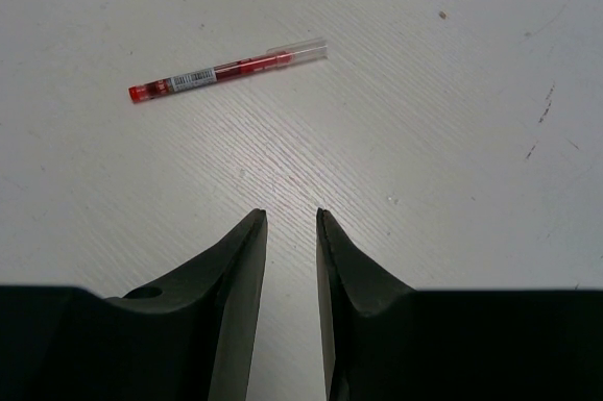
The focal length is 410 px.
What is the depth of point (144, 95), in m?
0.274
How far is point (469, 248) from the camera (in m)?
0.285
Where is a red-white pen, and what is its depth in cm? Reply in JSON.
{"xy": [306, 51], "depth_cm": 30.1}
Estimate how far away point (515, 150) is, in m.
0.306
